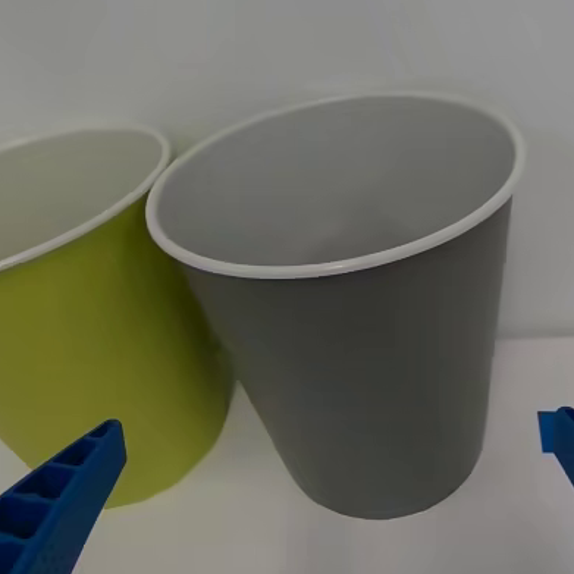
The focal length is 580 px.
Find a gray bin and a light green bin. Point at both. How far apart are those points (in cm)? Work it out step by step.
Gray bin: pixel (372, 380), depth: about 29.7 cm
Light green bin: pixel (93, 353), depth: about 34.0 cm
Difference in the image plane: about 16.2 cm
Depth difference = 34.0 - 29.7 = 4.3 cm
Distance = sqrt(difference in the image plane^2 + depth difference^2) = sqrt(16.2^2 + 4.3^2) = 16.8 cm
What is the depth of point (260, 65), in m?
0.391
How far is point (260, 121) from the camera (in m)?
0.383
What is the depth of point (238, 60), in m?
0.391
